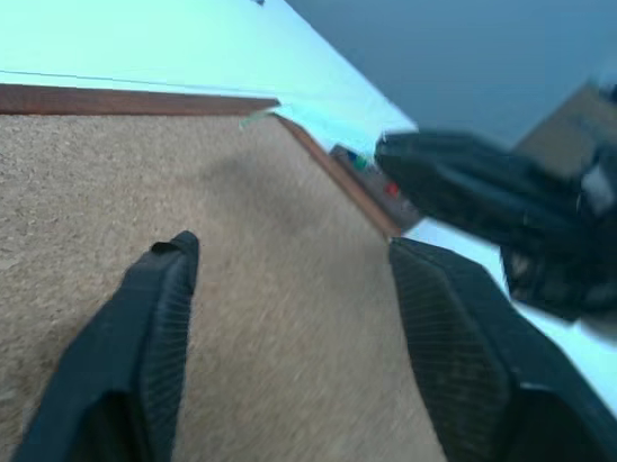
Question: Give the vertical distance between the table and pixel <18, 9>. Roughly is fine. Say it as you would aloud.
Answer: zero centimetres

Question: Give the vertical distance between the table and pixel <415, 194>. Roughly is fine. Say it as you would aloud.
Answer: eight centimetres

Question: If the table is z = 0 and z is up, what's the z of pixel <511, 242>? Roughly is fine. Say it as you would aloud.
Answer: nine centimetres

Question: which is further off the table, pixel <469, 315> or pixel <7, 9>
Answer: pixel <469, 315>

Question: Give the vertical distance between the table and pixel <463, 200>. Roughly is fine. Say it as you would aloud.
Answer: nine centimetres

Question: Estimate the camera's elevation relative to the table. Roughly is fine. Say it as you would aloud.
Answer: fourteen centimetres

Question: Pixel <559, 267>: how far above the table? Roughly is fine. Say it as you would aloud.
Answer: ten centimetres

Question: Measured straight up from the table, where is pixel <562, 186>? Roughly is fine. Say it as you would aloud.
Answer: eleven centimetres

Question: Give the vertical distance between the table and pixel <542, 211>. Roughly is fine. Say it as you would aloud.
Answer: eleven centimetres

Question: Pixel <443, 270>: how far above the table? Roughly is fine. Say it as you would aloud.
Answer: ten centimetres

